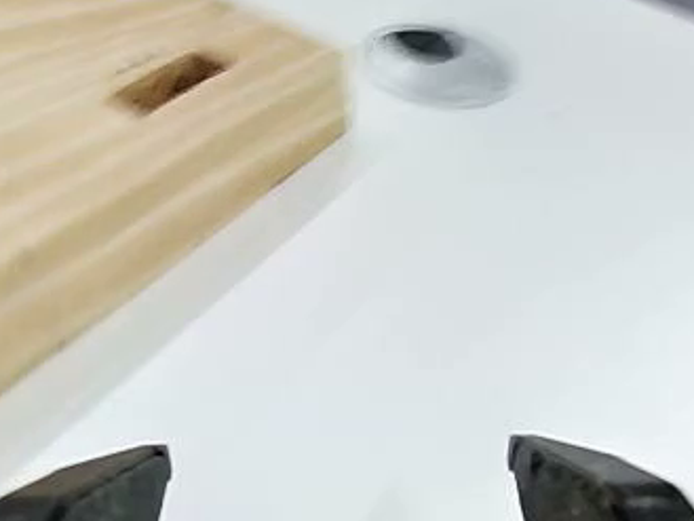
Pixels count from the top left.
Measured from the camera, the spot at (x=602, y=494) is 7 centimetres away.
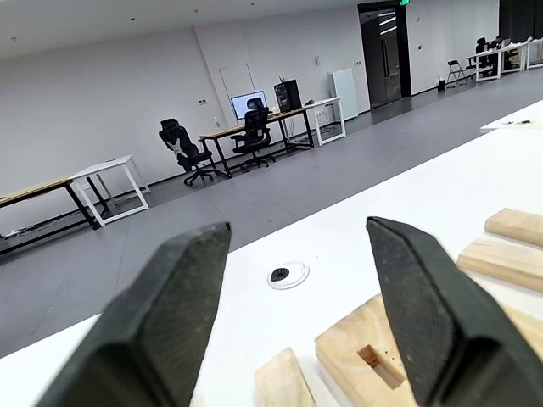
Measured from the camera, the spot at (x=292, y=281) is 34 centimetres away.
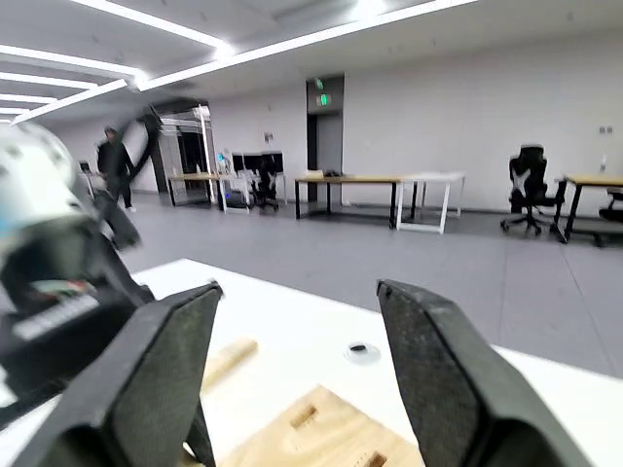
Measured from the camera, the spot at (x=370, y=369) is 41 centimetres away.
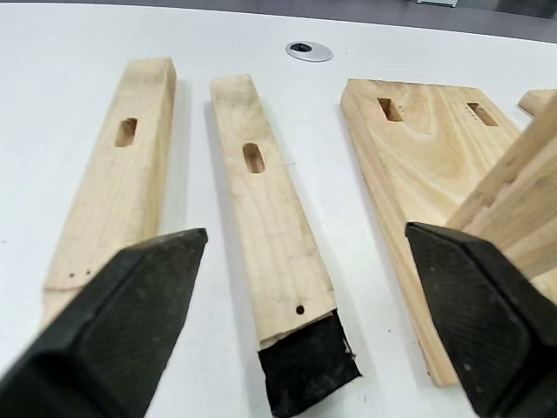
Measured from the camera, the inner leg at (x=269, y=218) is 15 centimetres away.
